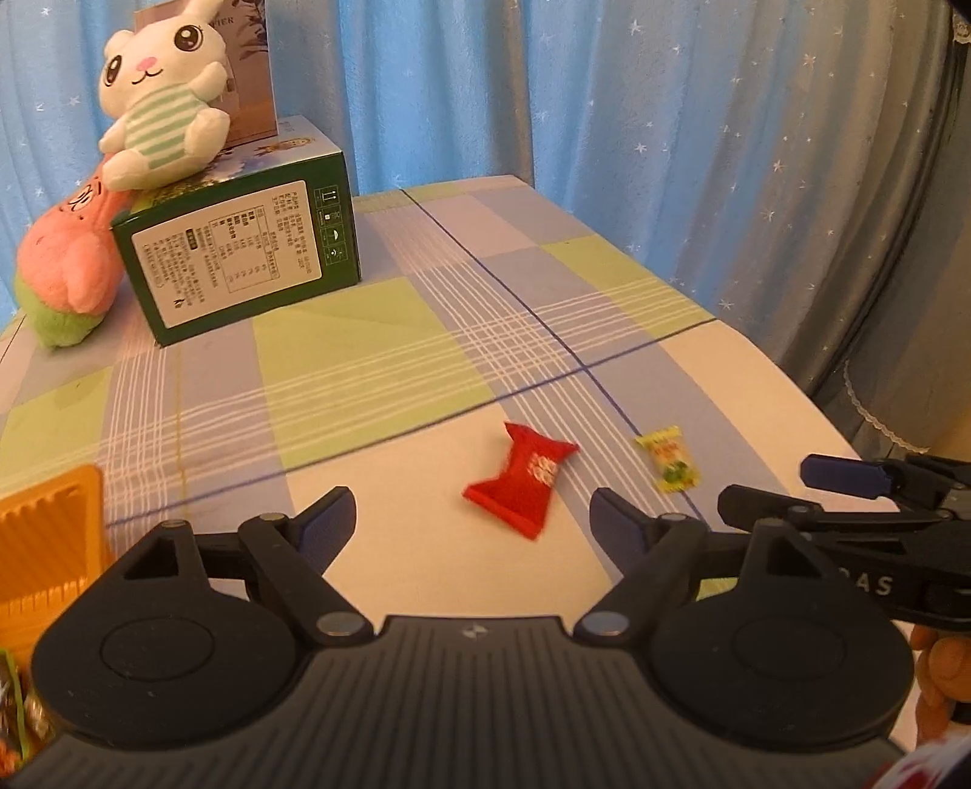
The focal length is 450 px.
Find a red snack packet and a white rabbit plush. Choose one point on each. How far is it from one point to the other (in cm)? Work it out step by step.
Red snack packet: at (517, 497), depth: about 24.1 cm
White rabbit plush: at (159, 77), depth: about 23.0 cm
Gap across the image: about 40.9 cm
Depth gap = 24.1 - 23.0 = 1.1 cm
Straight-line distance = sqrt(gap across the image^2 + depth gap^2) = sqrt(40.9^2 + 1.1^2) = 40.9 cm
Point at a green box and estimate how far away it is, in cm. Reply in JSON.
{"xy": [234, 242], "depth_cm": 31.9}
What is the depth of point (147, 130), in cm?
24.5
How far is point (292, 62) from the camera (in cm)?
43.6
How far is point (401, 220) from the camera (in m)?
0.503
